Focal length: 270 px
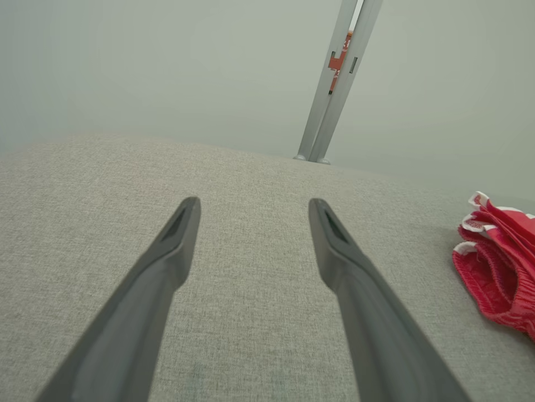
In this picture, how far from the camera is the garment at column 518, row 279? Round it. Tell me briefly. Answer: Roughly 22 cm from the viewpoint.
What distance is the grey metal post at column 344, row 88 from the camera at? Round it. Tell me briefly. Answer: Looks like 66 cm.
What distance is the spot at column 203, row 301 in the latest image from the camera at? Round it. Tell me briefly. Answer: About 20 cm.
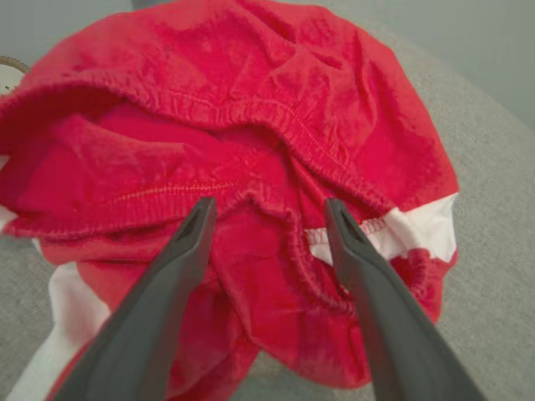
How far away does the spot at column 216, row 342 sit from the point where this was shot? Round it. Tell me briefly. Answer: Approximately 10 cm.
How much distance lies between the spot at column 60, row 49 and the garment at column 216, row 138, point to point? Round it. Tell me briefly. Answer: approx 8 cm
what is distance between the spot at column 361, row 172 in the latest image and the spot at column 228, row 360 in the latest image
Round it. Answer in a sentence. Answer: It comes to 10 cm.
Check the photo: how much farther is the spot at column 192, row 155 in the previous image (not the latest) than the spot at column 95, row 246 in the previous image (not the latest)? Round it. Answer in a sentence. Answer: I'd say 16 cm.
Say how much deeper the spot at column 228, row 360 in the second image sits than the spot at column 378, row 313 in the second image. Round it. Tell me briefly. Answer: 4 cm.
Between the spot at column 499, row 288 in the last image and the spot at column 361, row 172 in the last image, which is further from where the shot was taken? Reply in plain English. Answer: The spot at column 499, row 288 in the last image, I'd say.
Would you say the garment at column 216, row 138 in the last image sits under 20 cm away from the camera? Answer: yes
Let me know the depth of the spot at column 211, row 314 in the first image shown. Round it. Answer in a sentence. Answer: It's roughly 19 cm from the lens.
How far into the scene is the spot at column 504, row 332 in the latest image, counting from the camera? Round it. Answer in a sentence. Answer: The camera is 14 cm from the spot at column 504, row 332 in the latest image.
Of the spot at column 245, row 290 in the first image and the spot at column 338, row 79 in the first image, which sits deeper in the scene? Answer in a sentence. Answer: The spot at column 338, row 79 in the first image is farther.
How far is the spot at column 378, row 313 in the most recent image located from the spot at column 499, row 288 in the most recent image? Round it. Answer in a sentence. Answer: They're about 13 cm apart.
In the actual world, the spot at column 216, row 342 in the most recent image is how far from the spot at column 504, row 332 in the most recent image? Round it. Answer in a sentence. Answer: They're about 15 cm apart.
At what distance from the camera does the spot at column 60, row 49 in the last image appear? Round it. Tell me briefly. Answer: About 11 cm from the camera.
